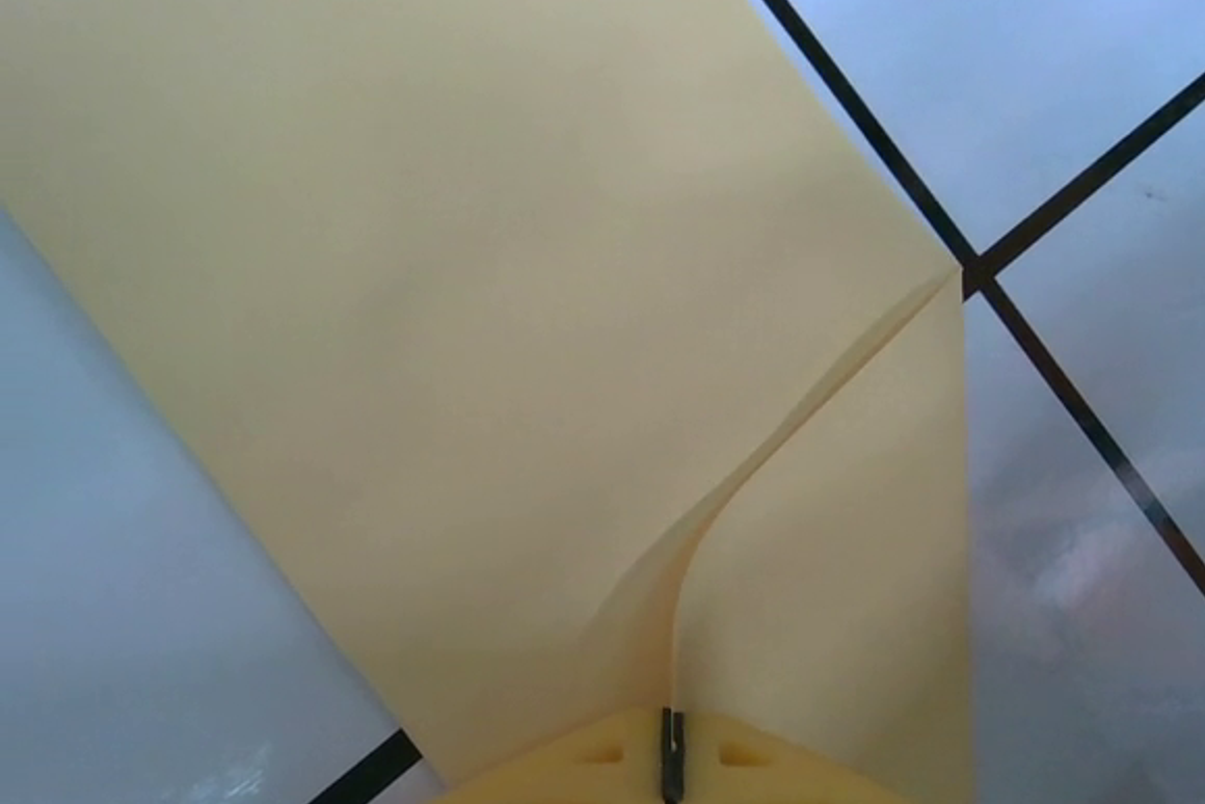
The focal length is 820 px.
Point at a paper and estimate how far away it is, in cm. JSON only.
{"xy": [478, 252], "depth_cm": 10.2}
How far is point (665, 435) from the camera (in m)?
0.104
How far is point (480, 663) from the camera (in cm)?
9.2
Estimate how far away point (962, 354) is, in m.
0.121
